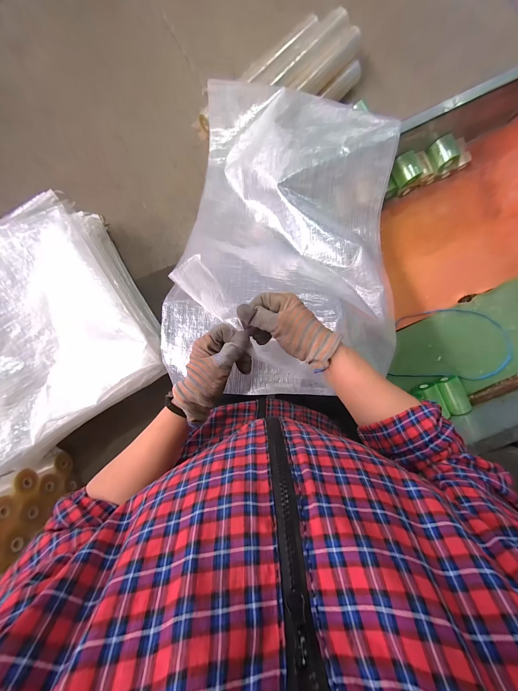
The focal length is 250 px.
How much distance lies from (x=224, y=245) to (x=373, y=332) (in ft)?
1.240

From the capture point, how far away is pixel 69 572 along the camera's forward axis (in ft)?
0.506

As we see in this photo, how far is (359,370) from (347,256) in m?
0.393

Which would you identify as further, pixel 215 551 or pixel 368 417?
pixel 368 417

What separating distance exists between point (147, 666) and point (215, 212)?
750mm

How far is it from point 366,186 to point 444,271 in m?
0.379

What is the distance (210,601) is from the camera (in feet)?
0.441

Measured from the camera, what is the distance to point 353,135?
0.610 m

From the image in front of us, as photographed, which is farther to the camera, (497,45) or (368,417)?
(497,45)

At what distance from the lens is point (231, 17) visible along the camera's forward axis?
84.6 cm

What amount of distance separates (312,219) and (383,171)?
0.735ft

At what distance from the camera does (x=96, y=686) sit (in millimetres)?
114

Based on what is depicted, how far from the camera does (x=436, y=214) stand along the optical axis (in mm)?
769

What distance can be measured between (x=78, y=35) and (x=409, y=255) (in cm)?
129.6

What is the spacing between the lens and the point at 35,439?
54.0cm

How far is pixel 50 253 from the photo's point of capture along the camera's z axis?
1.840ft

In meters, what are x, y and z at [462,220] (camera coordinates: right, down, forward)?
(0.616, -0.378, 0.747)

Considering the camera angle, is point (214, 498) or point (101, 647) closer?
point (101, 647)

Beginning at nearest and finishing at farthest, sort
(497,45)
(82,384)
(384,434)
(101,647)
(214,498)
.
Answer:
(101,647) < (214,498) < (384,434) < (82,384) < (497,45)

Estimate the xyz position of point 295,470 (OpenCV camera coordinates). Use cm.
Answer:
(2.9, 9.8, 19.5)

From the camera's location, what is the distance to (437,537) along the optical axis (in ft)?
0.531

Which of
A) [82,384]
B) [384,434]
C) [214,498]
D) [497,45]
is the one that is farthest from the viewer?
[497,45]

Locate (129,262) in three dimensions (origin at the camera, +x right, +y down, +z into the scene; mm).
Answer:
(-409, -265, 785)
